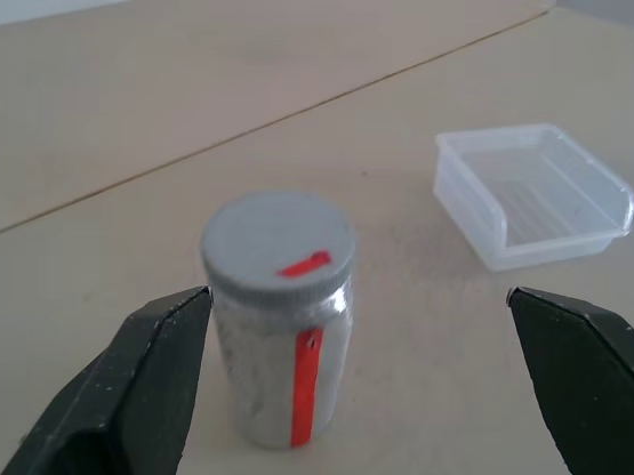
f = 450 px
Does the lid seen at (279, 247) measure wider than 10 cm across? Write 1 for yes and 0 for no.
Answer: 0
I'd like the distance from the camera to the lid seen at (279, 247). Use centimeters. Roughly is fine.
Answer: 13
